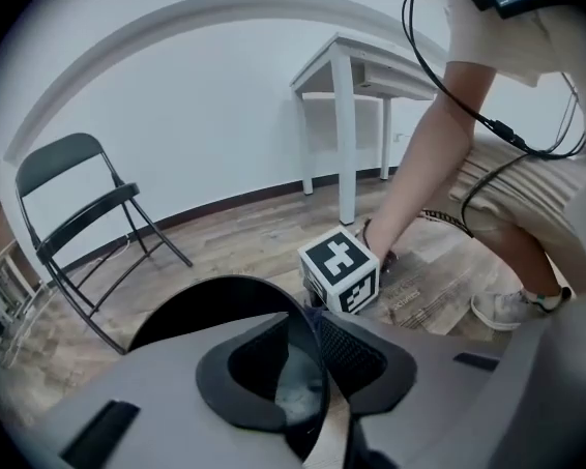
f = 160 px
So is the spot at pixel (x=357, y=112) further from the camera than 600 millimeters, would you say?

Yes

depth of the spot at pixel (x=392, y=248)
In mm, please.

Roughly 526 millimeters from the viewpoint.

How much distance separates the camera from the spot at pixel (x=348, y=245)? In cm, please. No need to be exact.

About 17 centimeters from the camera.

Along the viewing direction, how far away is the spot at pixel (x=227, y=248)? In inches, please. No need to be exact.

About 28 inches from the camera.

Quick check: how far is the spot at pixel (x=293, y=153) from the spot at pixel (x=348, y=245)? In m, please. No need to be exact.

Roughly 1.12 meters in a straight line.

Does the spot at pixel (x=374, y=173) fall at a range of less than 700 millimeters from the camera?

No

